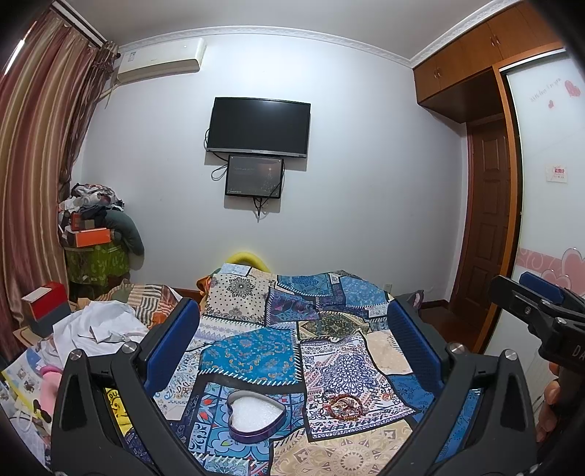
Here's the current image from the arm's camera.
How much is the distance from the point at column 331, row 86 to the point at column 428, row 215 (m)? 1.45m.
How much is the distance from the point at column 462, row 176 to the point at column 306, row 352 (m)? 2.42m.
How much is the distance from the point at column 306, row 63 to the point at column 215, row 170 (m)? 1.20m.
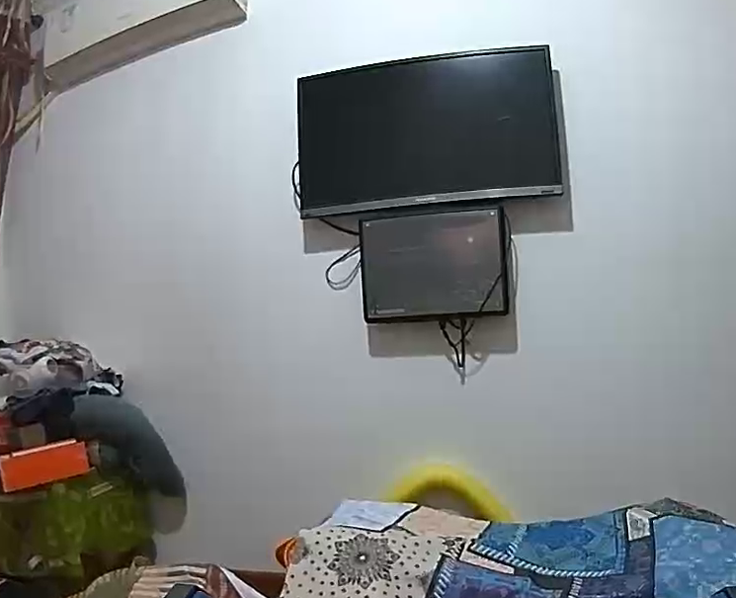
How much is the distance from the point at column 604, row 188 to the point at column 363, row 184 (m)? 0.66m.
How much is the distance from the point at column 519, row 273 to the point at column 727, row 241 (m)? 0.60m.
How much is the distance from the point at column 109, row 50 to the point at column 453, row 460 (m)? 1.91m.
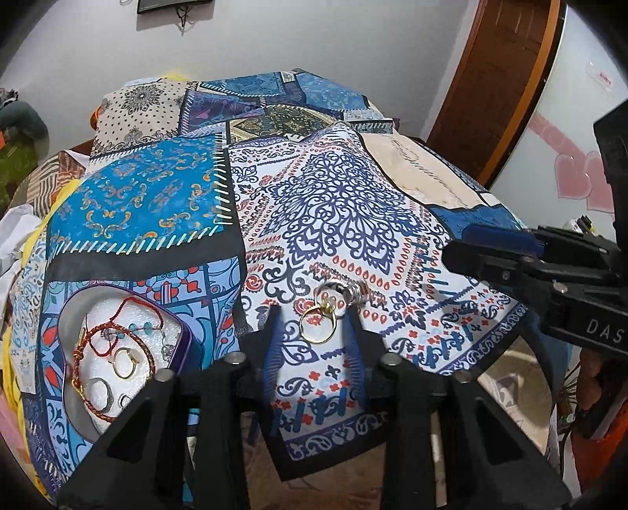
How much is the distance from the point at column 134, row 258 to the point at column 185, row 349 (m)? 0.11m.
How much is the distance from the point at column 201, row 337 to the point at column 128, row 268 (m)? 0.09m.
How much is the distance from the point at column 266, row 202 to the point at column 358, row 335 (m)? 0.15m.
